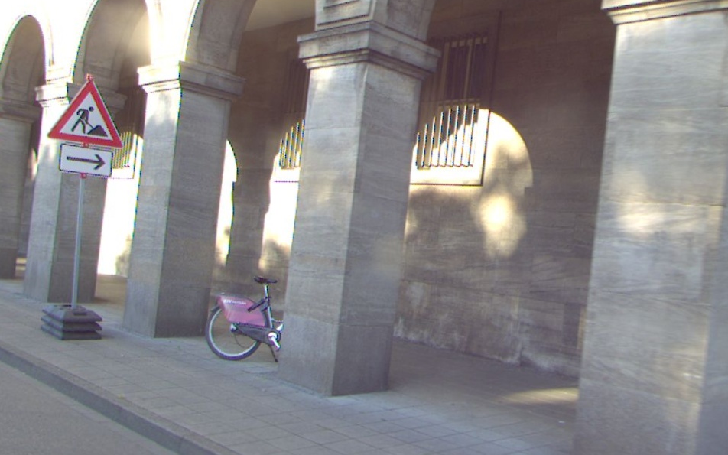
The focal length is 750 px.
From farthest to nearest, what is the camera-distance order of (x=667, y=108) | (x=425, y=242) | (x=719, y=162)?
(x=425, y=242) > (x=667, y=108) > (x=719, y=162)

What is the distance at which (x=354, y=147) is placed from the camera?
23.7ft

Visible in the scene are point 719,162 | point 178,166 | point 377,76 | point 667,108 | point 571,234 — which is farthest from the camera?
point 178,166

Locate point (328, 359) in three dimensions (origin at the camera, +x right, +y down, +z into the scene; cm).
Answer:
(-32, 120, 720)

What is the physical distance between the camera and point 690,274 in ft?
14.9

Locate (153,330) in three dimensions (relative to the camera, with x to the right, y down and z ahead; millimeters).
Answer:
(-2604, 1267, 9996)

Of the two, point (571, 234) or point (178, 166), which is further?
point (178, 166)

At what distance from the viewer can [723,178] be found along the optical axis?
4.45 m

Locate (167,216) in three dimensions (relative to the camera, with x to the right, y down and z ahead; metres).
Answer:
(-2.40, -0.11, 9.94)

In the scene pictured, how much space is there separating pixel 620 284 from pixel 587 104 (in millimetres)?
4918

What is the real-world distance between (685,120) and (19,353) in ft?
22.9

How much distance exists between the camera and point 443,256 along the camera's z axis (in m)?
11.0

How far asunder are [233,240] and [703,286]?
11.9 m

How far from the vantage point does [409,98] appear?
7.56 meters

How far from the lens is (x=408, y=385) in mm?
7916

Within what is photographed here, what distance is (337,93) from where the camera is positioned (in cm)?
753

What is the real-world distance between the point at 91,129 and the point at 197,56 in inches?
61.0

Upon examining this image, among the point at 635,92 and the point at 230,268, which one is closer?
the point at 635,92

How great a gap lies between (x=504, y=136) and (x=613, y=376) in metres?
5.89

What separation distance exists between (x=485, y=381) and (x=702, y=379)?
4264 mm

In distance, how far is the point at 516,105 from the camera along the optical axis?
1017 centimetres

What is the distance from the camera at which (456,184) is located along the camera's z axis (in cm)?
1084

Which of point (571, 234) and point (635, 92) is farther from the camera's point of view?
point (571, 234)
